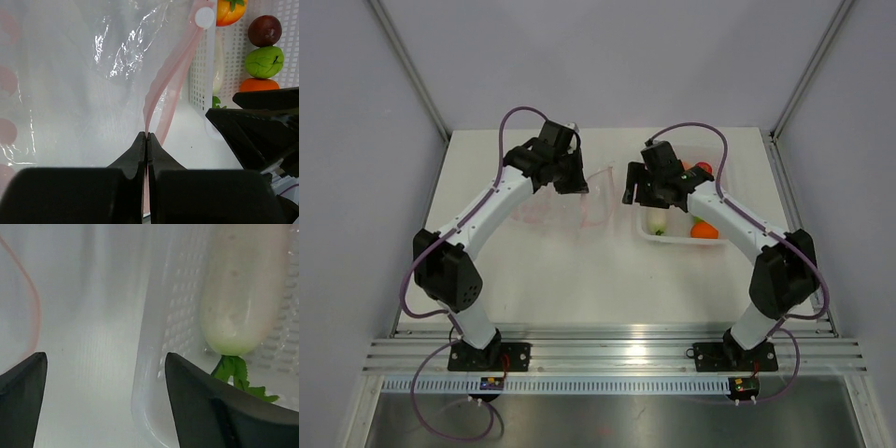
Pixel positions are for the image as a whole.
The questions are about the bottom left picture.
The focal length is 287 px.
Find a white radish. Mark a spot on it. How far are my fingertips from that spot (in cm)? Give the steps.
Where the fingertips would meet: pixel (104, 360), depth ~ 14.9 cm
White radish: pixel (244, 276), depth ~ 20.2 cm
Forward = object depth - fingertip depth = 20.2 - 14.9 = 5.3 cm
Right of the fingertips ~ 9.8 cm
Down from the fingertips ~ -5.2 cm
Distance = sqrt(forward**2 + right**2 + down**2) = sqrt(5.3**2 + 9.8**2 + (-5.2)**2) = 12.3 cm
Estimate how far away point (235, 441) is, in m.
0.069
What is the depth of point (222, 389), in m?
0.092
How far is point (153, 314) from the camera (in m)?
0.185
